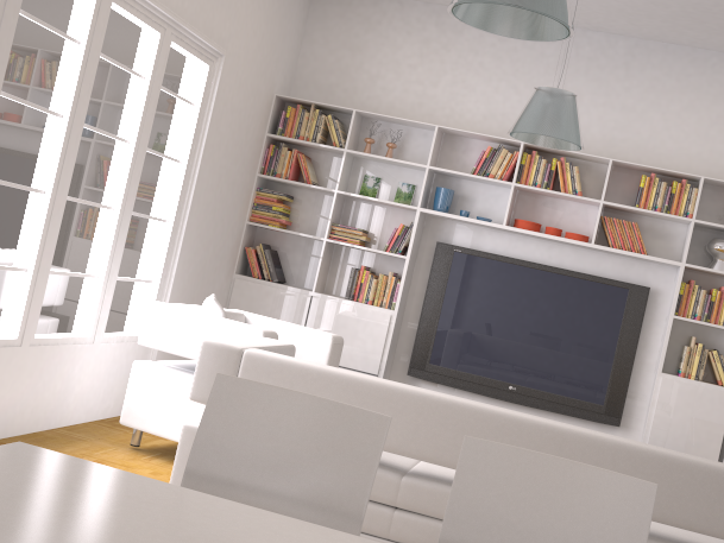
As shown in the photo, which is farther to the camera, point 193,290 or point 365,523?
point 193,290

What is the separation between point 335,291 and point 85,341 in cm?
267

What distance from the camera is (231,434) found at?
2696 millimetres

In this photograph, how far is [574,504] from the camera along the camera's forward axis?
8.29 feet

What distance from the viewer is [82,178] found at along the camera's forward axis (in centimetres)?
585

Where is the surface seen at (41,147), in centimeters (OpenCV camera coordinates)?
(-163, -63, 538)

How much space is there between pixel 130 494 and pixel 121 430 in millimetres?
4424

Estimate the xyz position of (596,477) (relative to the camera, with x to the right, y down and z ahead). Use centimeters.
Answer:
(57, 50, 255)

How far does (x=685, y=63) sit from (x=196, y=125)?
378 cm

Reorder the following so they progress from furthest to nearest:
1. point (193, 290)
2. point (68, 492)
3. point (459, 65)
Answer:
point (459, 65)
point (193, 290)
point (68, 492)

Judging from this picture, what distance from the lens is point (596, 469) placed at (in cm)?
255

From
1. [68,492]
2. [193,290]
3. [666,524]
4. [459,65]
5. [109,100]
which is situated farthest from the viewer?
[459,65]

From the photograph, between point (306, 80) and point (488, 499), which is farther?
point (306, 80)

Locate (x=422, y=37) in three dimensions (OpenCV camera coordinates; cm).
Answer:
(49, -190, 850)

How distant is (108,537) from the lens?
1.84 metres

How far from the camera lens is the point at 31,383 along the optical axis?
5.71 m

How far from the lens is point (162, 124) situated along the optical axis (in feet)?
21.8

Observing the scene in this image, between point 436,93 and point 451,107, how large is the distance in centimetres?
17

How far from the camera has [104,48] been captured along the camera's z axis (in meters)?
5.75

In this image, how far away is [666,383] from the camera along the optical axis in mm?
7584

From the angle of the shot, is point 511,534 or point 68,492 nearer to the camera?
point 68,492

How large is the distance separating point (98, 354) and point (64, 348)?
1.40 feet

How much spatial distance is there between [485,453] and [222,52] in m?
5.06
